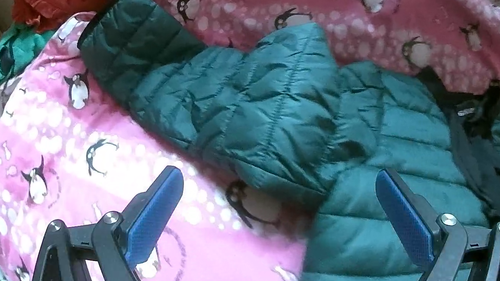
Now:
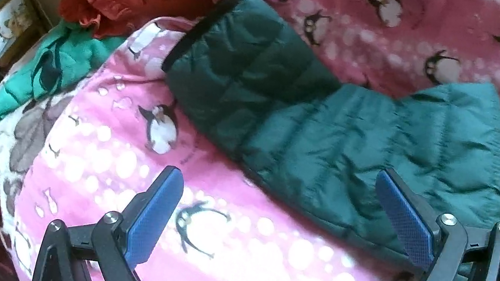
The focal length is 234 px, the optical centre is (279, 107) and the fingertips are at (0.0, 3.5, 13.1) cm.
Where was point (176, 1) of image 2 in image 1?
[89, 0]
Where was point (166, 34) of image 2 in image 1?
[81, 24]
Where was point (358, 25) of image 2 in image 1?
[224, 0]
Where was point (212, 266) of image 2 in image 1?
[104, 181]
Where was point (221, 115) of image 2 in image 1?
[115, 76]
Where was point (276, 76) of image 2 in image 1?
[149, 44]
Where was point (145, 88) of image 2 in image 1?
[68, 64]
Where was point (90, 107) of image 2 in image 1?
[33, 80]
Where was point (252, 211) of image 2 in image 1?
[133, 141]
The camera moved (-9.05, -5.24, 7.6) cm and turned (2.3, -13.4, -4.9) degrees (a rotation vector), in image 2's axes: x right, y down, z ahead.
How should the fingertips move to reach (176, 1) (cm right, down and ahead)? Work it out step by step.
In image 1: (89, 0)
Lens distortion: too large to triangulate
Depth by eye ~ 20.5 cm
Right of the camera ~ -10.6 cm
Down from the camera ~ -10.9 cm
From the fingertips = (right, down, depth) - fingertips = (-10.6, -10.9, 20.5) - (0.0, 3.5, 13.1) = (-10.6, -14.4, 7.4) cm
Would closing now pinch that exact spot? no
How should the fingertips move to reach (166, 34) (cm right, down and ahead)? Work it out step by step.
In image 1: (81, 24)
Lens distortion: too large to triangulate
Depth by eye ~ 20.0 cm
Right of the camera ~ -11.0 cm
Down from the camera ~ -7.1 cm
From the fingertips = (right, down, depth) - fingertips = (-11.0, -7.1, 20.0) - (0.0, 3.5, 13.1) = (-11.0, -10.6, 6.9) cm
Would closing now pinch that exact spot? no
